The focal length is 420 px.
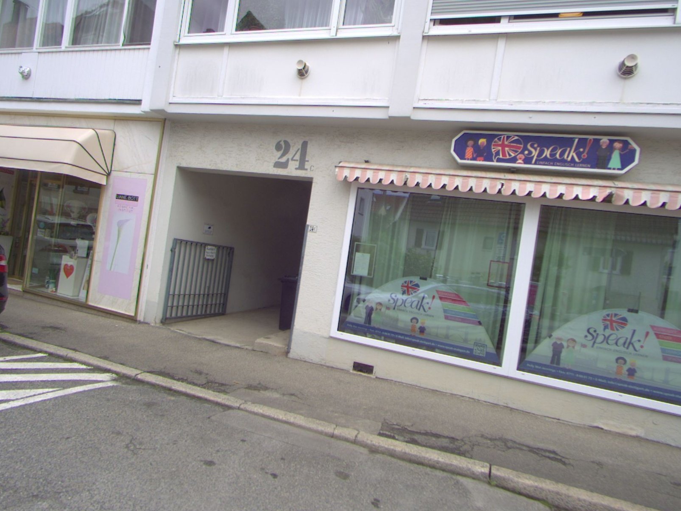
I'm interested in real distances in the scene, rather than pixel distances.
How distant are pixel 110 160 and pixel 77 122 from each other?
45.9 inches

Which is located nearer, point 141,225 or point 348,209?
point 348,209

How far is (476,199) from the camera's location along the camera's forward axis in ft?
17.6

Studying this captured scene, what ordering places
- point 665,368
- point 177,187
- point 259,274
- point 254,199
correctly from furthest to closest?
1. point 259,274
2. point 254,199
3. point 177,187
4. point 665,368

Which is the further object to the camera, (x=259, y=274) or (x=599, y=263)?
(x=259, y=274)

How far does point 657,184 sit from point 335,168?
12.8ft

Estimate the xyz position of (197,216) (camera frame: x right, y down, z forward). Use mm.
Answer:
(-2624, -688, 7735)

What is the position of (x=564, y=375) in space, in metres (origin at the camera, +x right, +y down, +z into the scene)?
(2.67, 1.37, 4.97)

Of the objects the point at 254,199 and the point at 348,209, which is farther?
the point at 254,199

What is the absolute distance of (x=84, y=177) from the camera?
7.00 meters

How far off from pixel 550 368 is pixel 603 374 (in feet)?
1.83

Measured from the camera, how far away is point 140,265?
23.4 ft

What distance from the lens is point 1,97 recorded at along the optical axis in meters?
8.45

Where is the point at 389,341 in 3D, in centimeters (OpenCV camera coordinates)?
(68, 116, 583)

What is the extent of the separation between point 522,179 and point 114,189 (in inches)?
260

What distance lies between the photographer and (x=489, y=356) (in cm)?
528

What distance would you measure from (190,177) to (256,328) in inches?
115

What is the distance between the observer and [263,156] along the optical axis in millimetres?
6518

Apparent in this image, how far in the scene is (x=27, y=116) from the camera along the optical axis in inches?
325

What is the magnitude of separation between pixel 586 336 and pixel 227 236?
6.56 m

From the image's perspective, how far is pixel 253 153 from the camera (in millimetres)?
6586

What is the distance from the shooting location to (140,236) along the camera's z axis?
23.5 ft

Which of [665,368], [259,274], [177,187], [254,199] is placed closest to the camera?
[665,368]
